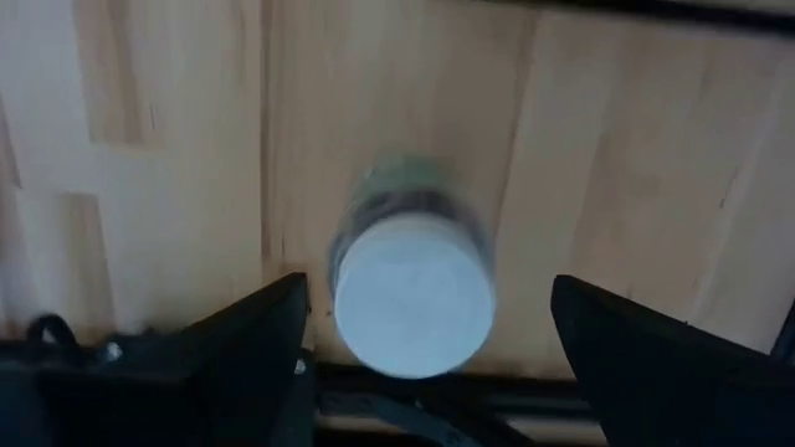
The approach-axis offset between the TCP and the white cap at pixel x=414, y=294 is 13 mm.
